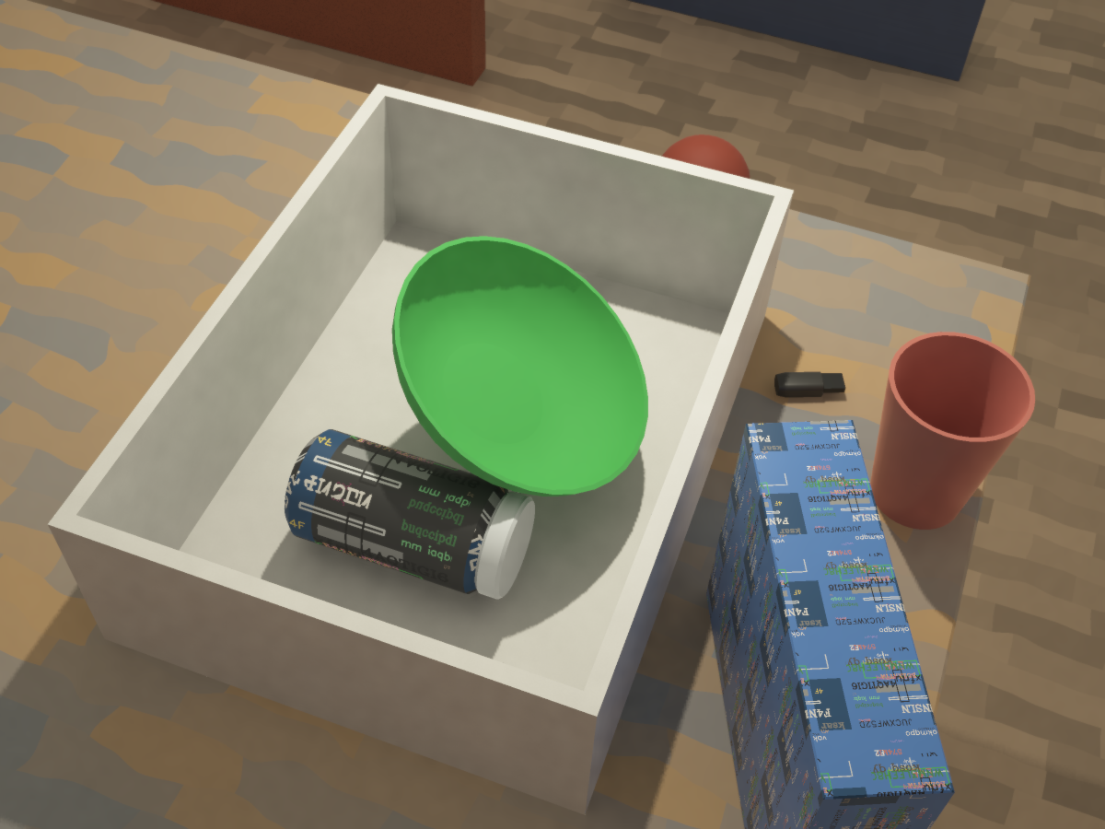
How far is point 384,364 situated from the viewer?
0.89 meters

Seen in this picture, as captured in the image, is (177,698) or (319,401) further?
(319,401)

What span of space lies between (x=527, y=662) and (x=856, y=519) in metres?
0.23

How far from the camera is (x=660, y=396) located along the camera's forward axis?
2.877 ft

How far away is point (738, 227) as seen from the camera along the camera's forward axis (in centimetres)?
86.6

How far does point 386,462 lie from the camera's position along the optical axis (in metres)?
0.75

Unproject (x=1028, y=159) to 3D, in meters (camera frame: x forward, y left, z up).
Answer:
(2.241, -0.836, 0.447)

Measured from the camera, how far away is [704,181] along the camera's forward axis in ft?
2.78

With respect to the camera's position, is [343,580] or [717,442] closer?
[343,580]

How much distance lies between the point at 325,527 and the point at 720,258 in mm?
338

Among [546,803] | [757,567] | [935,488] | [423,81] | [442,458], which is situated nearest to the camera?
[757,567]

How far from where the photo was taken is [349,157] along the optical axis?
862 mm

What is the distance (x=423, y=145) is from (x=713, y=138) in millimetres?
215

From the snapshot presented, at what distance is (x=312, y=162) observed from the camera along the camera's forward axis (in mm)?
1025

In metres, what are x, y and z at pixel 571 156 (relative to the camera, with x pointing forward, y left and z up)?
(0.871, -0.013, 0.176)

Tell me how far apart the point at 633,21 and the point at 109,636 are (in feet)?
6.51

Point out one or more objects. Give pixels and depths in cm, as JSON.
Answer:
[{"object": "cup", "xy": [952, 402], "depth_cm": 81.1}, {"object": "bowl", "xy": [518, 367], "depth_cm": 82.4}]

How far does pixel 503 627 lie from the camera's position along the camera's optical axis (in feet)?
2.49
